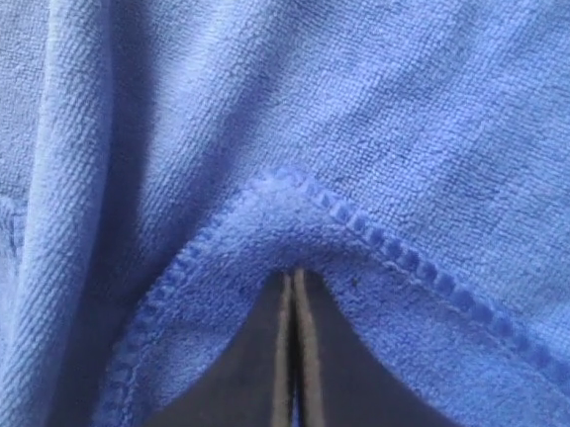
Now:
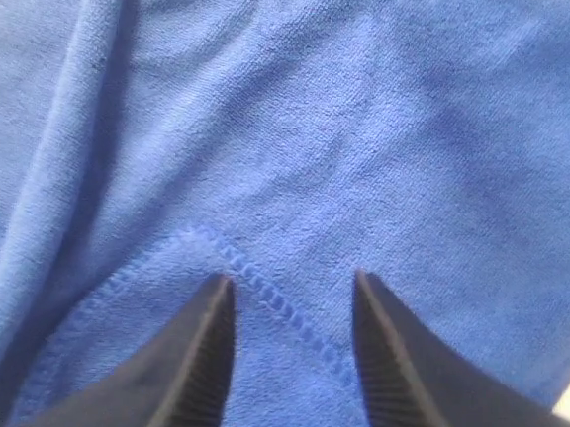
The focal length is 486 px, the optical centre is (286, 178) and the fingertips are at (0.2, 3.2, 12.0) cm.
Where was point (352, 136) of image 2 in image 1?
out of view
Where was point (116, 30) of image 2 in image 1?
out of view
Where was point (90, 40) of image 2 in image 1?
out of view
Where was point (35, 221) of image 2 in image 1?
[55, 198]
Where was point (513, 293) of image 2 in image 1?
out of view
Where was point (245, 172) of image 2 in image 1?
[332, 83]
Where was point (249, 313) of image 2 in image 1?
[371, 280]
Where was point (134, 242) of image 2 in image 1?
[199, 205]
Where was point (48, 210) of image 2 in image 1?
[70, 179]
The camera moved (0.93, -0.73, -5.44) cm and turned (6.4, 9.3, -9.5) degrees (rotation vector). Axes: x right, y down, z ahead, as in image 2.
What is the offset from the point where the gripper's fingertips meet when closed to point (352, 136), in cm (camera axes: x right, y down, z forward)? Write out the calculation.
Same point in image 1: out of view, so can't triangulate
Estimated depth ≈ 18.1 cm
Right of the camera = (x - centre x) · depth / focal length = (352 - 286) · 18.1 / 486 = 2.5 cm
Down from the camera = (y - centre y) · depth / focal length = (136 - 178) · 18.1 / 486 = -1.6 cm
Offset = (right, down, depth) - fingertips = (2.5, -1.6, 18.1) - (0.2, 3.2, 12.0) = (2.3, -4.8, 6.1) cm
Between the fingers? no
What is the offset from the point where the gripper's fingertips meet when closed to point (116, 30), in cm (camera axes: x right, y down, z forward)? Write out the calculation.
Same point in image 1: out of view, so can't triangulate
Estimated depth ≈ 17.7 cm
Right of the camera = (x - centre x) · depth / focal length = (116 - 286) · 17.7 / 486 = -6.2 cm
Down from the camera = (y - centre y) · depth / focal length = (30 - 178) · 17.7 / 486 = -5.4 cm
Offset = (right, down, depth) - fingertips = (-6.2, -5.4, 17.7) - (0.2, 3.2, 12.0) = (-6.4, -8.6, 5.7) cm
Between the fingers? no
